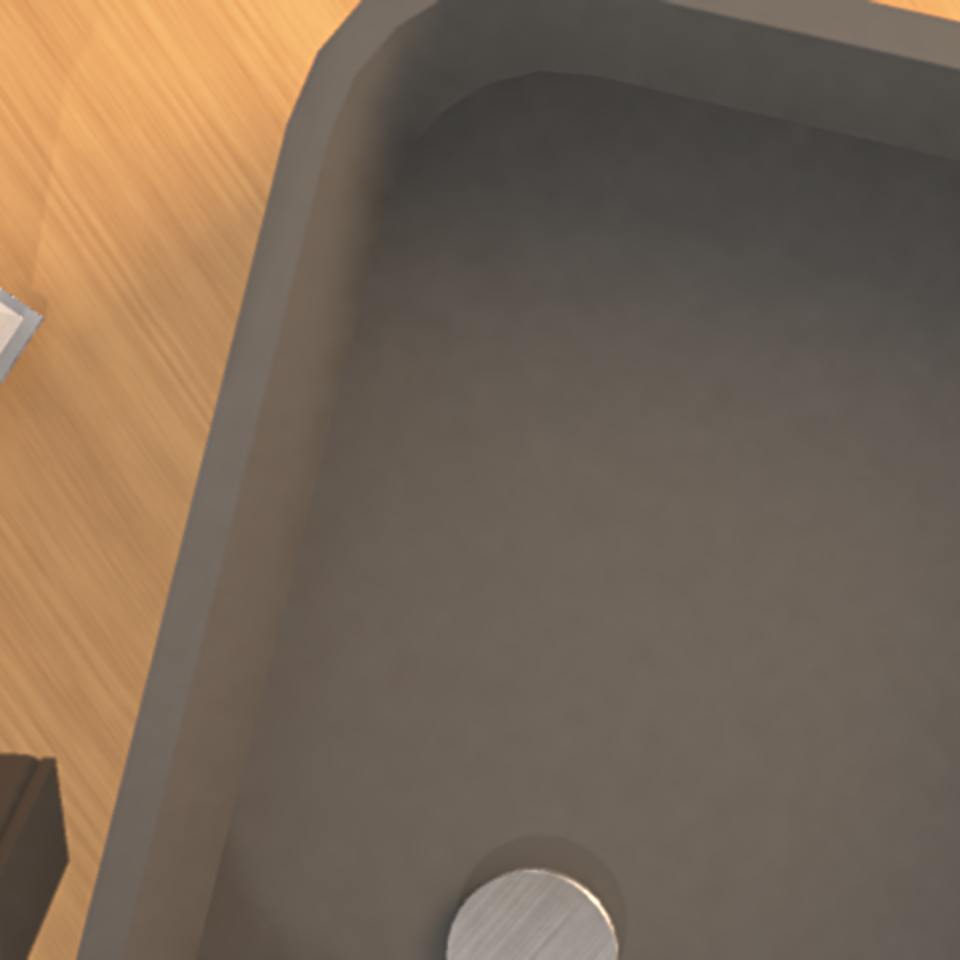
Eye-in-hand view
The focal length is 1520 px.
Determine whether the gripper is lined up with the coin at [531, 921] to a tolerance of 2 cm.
No
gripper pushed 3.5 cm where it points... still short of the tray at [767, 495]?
Yes
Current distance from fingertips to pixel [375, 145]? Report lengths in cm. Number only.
8.5
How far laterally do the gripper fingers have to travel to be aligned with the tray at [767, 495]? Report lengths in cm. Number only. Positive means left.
-1.9
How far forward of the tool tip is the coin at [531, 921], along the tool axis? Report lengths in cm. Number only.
3.4
